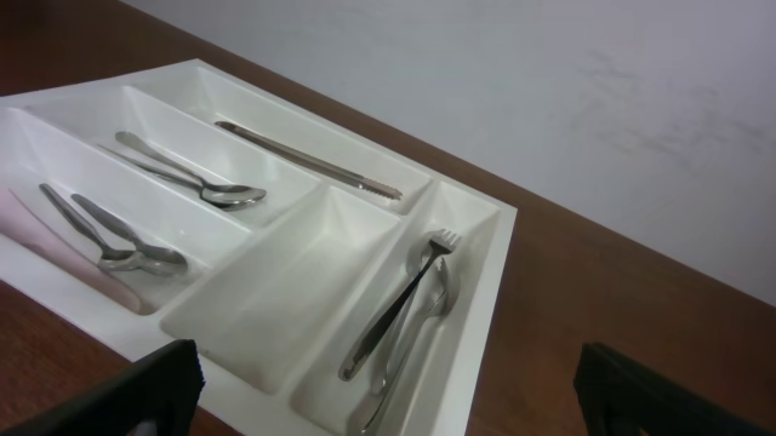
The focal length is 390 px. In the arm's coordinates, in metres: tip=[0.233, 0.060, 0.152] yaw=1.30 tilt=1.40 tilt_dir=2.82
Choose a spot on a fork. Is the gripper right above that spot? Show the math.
Fork: pixel (443, 242)
Going straight down, the gripper lands: below the picture
Gap right in the picture ≈ 0.102 m
Gap up in the picture ≈ 0.248 m
Picture right, in the arm's axes = (cos(yaw), sin(yaw)) = (cos(1.30), sin(1.30)) = (0.267, 0.964)
Picture up, in the arm's axes = (-sin(yaw), cos(yaw)) = (-0.964, 0.267)
Move = gap right × picture right + gap up × picture up = 0.102 × (0.267, 0.964) + 0.248 × (-0.964, 0.267) = (-0.212, 0.165) m
New position = tip + move = (0.233, 0.060) + (-0.212, 0.165) = (0.021, 0.225) m
Distance to move = √((-0.212)² + 0.165²) = 0.269 m
Lined up (within 0.02 m)? 0.269 ≥ 0.02, so no
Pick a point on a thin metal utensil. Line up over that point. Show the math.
Thin metal utensil: pixel (381, 191)
Going straight down, the gripper lands: below the picture
Gap right in the picture ≈ 0.041 m
Gap up in the picture ≈ 0.335 m
Picture right, in the arm's axes = (cos(yaw), sin(yaw)) = (cos(1.30), sin(1.30)) = (0.267, 0.964)
Picture up, in the arm's axes = (-sin(yaw), cos(yaw)) = (-0.964, 0.267)
Move = gap right × picture right + gap up × picture up = 0.041 × (0.267, 0.964) + 0.335 × (-0.964, 0.267) = (-0.312, 0.129) m
New position = tip + move = (0.233, 0.060) + (-0.312, 0.129) = (-0.079, 0.189) m
Distance to move = √((-0.312)² + 0.129²) = 0.338 m
Already lined up (within 0.02 m)? 0.338 ≥ 0.02, so no
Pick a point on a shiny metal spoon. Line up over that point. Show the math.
Shiny metal spoon: pixel (224, 193)
Going straight down, the gripper lands: below the picture
Gap right in the picture ≈ -0.112 m
Gap up in the picture ≈ 0.252 m
Picture right, in the arm's axes = (cos(yaw), sin(yaw)) = (cos(1.30), sin(1.30)) = (0.267, 0.964)
Picture up, in the arm's axes = (-sin(yaw), cos(yaw)) = (-0.964, 0.267)
Move = gap right × picture right + gap up × picture up = -0.112 × (0.267, 0.964) + 0.252 × (-0.964, 0.267) = (-0.273, -0.041) m
New position = tip + move = (0.233, 0.060) + (-0.273, -0.041) = (-0.040, 0.019) m
Distance to move = √((-0.273)² + (-0.041)²) = 0.276 m
Already lined up (within 0.02 m)? 0.276 ≥ 0.02, so no
